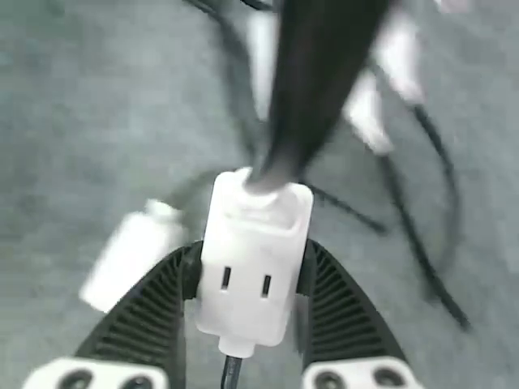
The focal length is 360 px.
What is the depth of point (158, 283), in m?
0.10
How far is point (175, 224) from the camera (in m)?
0.18
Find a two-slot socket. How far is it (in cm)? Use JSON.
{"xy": [268, 279], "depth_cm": 11.9}
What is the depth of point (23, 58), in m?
0.18
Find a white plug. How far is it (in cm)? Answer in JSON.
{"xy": [255, 238], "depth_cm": 11.9}
